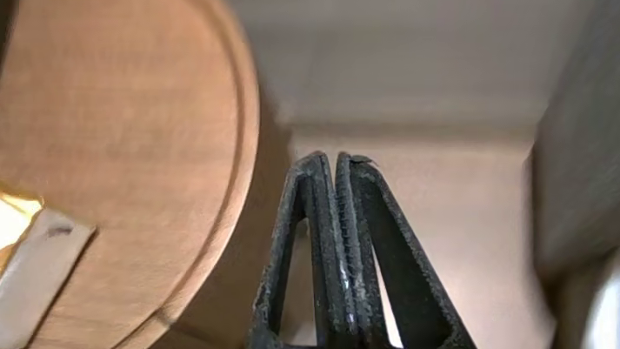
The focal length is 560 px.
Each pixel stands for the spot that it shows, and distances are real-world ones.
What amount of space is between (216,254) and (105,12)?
23.3 centimetres

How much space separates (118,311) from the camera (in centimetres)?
36.3

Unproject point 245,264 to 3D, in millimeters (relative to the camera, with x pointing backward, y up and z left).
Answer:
(-400, -65, 47)

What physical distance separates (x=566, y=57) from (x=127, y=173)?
44.0 centimetres

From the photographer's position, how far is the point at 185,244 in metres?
0.374

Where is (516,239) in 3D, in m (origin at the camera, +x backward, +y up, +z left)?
(-0.874, -0.101, -0.313)

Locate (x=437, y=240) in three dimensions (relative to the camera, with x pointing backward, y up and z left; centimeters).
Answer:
(-89.5, -10.5, -19.8)

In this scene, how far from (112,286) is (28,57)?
219 millimetres

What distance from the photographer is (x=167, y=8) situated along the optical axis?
1.459 ft

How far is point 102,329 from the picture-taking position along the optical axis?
359 millimetres

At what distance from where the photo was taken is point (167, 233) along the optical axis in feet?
1.243

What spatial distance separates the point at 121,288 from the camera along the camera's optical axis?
369 mm

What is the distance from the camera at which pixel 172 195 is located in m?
0.389

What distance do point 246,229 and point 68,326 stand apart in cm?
13.6

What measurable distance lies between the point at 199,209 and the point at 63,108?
14.9 centimetres

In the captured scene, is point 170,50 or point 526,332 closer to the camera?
point 170,50

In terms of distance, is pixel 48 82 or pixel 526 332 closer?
pixel 48 82

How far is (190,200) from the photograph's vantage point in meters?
0.385

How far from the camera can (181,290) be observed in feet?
1.186

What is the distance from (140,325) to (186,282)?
40 millimetres
